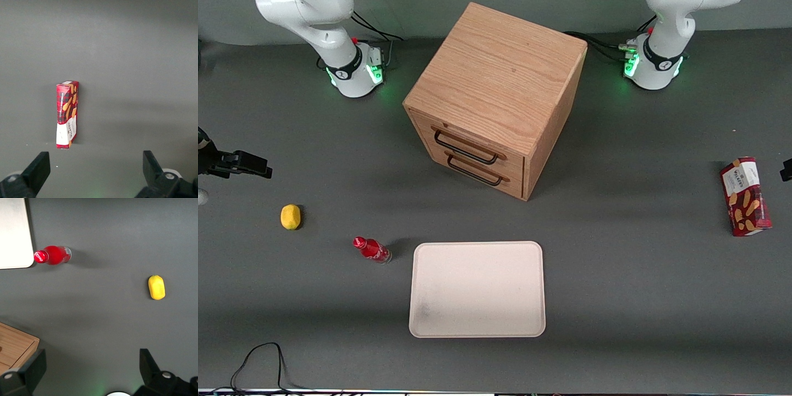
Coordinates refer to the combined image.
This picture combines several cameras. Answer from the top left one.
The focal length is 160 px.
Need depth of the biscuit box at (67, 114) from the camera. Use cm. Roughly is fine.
About 51 centimetres
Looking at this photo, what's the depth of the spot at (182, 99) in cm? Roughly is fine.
About 53 centimetres
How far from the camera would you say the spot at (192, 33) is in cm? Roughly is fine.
About 48 centimetres
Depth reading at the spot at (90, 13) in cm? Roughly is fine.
About 48 centimetres
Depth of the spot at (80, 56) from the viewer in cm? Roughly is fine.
About 51 centimetres
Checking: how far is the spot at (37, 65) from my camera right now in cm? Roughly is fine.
About 53 centimetres
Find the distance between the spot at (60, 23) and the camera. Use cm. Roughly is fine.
About 49 centimetres
